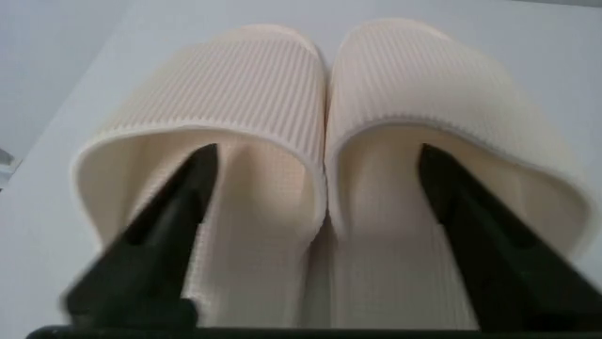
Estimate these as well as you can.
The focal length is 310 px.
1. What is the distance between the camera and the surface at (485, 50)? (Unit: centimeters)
~21.4cm
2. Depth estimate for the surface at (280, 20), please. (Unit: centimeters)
~23.0cm
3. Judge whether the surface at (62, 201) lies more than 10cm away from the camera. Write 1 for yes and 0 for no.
1
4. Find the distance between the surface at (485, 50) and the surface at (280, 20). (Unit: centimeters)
~14.9cm
